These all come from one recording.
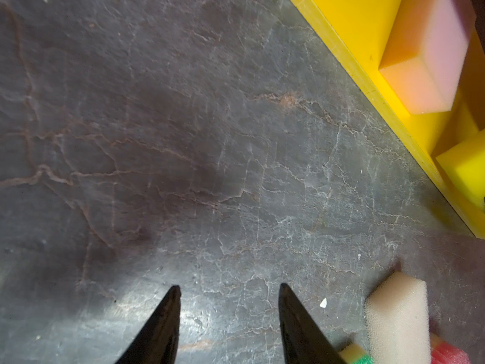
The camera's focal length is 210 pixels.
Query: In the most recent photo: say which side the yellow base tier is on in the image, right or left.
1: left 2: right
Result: 2
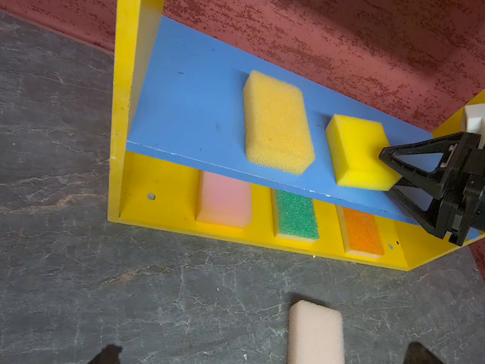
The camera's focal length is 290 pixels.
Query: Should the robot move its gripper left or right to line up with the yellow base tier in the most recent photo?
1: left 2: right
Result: 1
